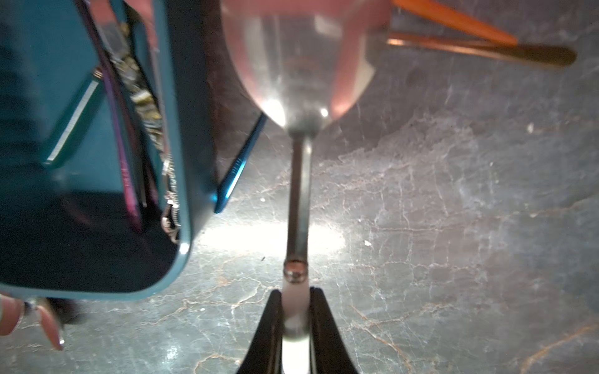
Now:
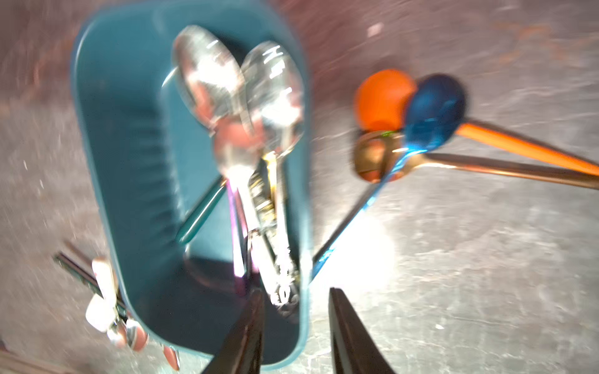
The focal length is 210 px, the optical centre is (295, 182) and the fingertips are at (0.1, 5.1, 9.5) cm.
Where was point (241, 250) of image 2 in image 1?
[131, 169]
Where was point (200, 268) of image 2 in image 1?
[82, 204]
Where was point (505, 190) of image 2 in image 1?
[421, 69]
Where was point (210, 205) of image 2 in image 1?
[87, 110]
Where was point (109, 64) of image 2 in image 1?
out of view
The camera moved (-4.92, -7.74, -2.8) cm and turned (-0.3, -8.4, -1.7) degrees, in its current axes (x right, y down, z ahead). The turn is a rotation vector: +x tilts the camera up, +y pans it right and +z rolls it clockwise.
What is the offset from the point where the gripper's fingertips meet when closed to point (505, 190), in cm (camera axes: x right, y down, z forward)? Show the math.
Same point in image 1: (421, 69)
Lens distortion: small
With the camera's turn undone = (421, 69) rotated by (0.3, 8.4, 1.7) degrees = (472, 60)
Disparity in y = 60 - 190 = -130 px
Pixels from centre = 60 - 182 = -122 px
Depth = (focal length · move down - pixels from centre · move ahead) / disparity = (210 · (-7.74) - (-122) · (-2.8)) / (-130) = (-1625.4 - 341.6) / (-130) = -1967 / (-130) = 15.1 cm
Right of the camera = (x - centre x) · depth / focal length = (505 - 295) · 15.1 / 210 = 15.1 cm
Down from the camera = (y - centre y) · depth / focal length = (190 - 182) · 15.1 / 210 = 0.6 cm
Offset = (right, down, depth) - fingertips = (15.1, 0.6, 15.1) - (0.1, 5.1, 9.5) = (15.0, -4.5, 5.6) cm
Between the fingers? no
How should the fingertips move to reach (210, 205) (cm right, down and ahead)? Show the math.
Same point in image 1: (87, 110)
Lens distortion: small
With the camera's turn undone = (87, 110) rotated by (0.3, 8.4, 1.7) degrees = (142, 112)
Disparity in y = 112 - 205 = -93 px
Pixels from centre = 112 - 182 = -70 px
Depth = (focal length · move down - pixels from centre · move ahead) / disparity = (210 · (-7.74) - (-70) · (-2.8)) / (-93) = (-1625.4 - 196) / (-93) = -1821.4 / (-93) = 19.6 cm
Right of the camera ≈ -8.0 cm
Down from the camera ≈ 2.0 cm
Offset = (right, down, depth) - fingertips = (-8.0, 2.0, 19.6) - (0.1, 5.1, 9.5) = (-8.1, -3.1, 10.1) cm
Between the fingers? no
